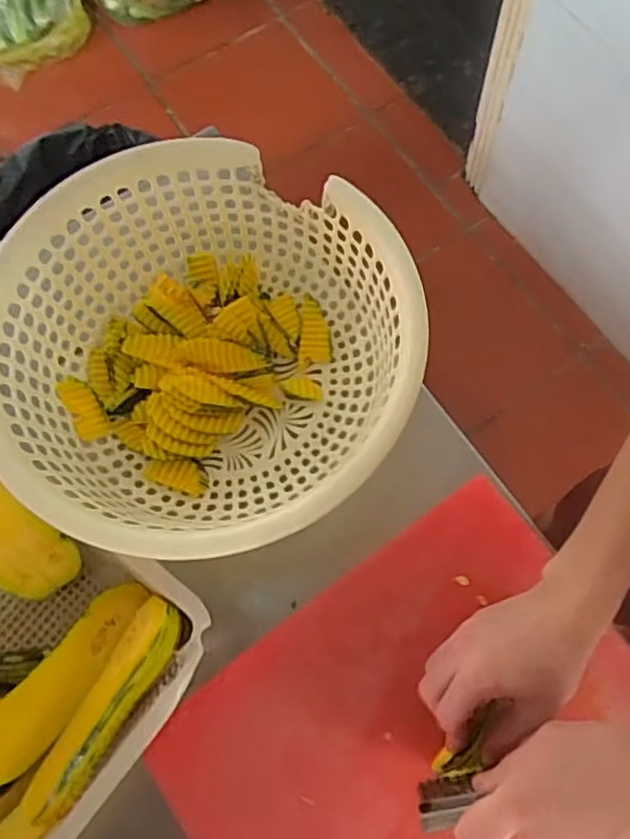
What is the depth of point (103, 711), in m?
0.445
